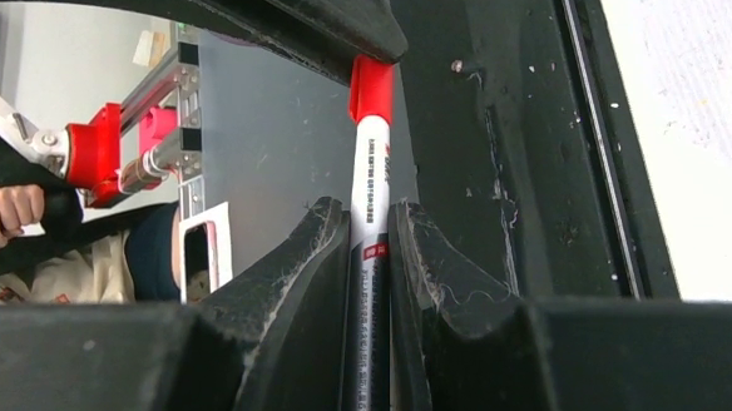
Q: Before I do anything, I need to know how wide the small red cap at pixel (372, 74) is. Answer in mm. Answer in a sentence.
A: The width across the small red cap at pixel (372, 74) works out to 14 mm.
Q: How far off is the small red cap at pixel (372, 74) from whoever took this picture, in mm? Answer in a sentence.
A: Relative to the camera, the small red cap at pixel (372, 74) sits at a depth of 179 mm.
